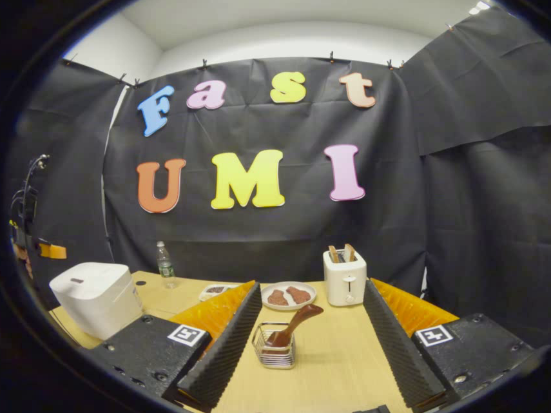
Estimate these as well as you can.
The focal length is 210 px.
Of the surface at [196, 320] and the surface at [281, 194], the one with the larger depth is the surface at [281, 194].
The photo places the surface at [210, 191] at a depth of 0.97 m.
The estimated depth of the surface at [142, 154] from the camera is 0.95 m.
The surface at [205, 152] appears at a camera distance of 0.99 m.
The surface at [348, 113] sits 0.94 m from the camera.
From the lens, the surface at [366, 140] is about 0.90 m away.
